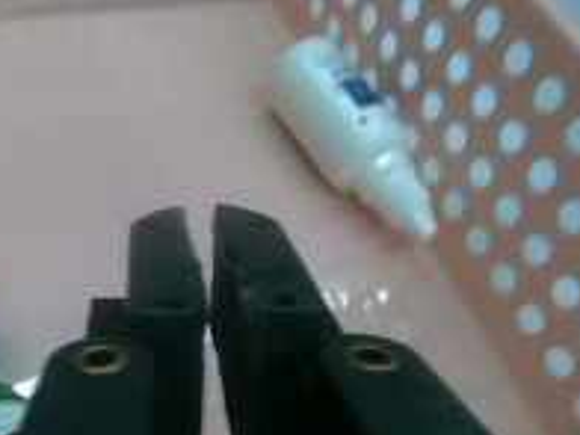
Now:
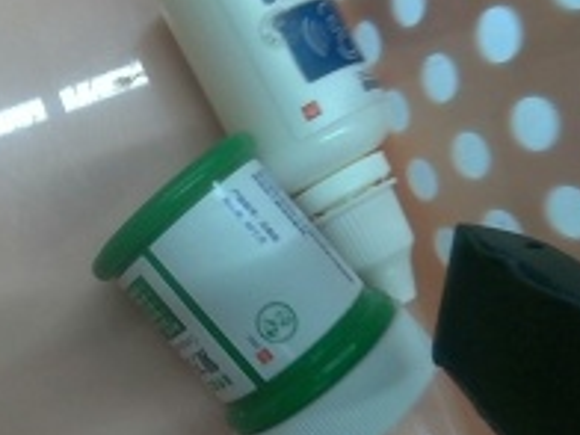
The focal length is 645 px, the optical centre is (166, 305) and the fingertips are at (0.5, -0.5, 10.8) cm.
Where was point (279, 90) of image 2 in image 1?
[343, 112]
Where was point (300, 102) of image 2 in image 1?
[356, 117]
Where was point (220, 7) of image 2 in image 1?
[309, 81]
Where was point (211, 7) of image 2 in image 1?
[303, 83]
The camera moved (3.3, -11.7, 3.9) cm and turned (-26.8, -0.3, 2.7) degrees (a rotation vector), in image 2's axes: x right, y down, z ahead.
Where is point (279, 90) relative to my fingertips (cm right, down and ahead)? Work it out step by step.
Match in image 1: (343, 112)
Lens distortion: small
Without the rotation = (343, 112) rotated by (26.8, 0.3, -2.7) degrees = (384, -320)
Parallax in y = -320 − 90 = -410 px
Pixels from centre = -320 − 305 = -625 px
Depth = (focal length × move down − pixels from centre × move ahead) / parallax = (645 × (-11.7) − (-625) × 3.9) / (-410) = (-7546.5 − (-2437.5)) / (-410) = -5109 / (-410) = 12.5 cm
Right of the camera = (x − centre x) × depth / focal length = (279 − 166) × 12.5 / 645 = 2.2 cm
Down from the camera = (y − centre y) × depth / focal length = (90 − 305) × 12.5 / 645 = -4.2 cm
From the fingertips = (right, down, depth) − fingertips = (2.2, -4.2, 12.5) − (0.5, -0.5, 10.8) = (1.7, -3.7, 1.7) cm
If I closed now, would that point be between the fingertips? no
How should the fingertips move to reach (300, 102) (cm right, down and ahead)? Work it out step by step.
Match in image 1: (356, 117)
Lens distortion: small
Without the rotation = (356, 117) rotated by (26.8, 0.3, -2.7) degrees = (400, -312)
Parallax in y = -312 − 102 = -414 px
Pixels from centre = -312 − 305 = -617 px
Depth = (focal length × move down − pixels from centre × move ahead) / parallax = (645 × (-11.7) − (-617) × 3.9) / (-414) = (-7546.5 − (-2406.3)) / (-414) = -5140.2 / (-414) = 12.4 cm
Right of the camera = (x − centre x) × depth / focal length = (300 − 166) × 12.4 / 645 = 2.6 cm
Down from the camera = (y − centre y) × depth / focal length = (102 − 305) × 12.4 / 645 = -3.9 cm
From the fingertips = (right, down, depth) − fingertips = (2.6, -3.9, 12.4) − (0.5, -0.5, 10.8) = (2.1, -3.4, 1.6) cm
If I closed now, would that point be between the fingertips? no
